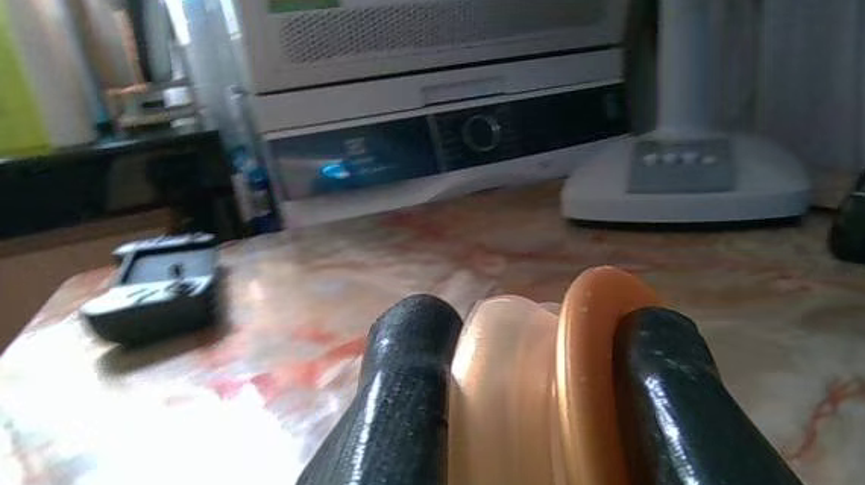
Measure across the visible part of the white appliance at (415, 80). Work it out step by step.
Real span ≈ 63.1 cm
Endpoints: (195, 80), (621, 80)
Span in the image = 621 − 195 = 426 px
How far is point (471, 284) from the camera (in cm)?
50.6
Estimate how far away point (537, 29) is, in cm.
83.4
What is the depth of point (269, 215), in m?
0.831
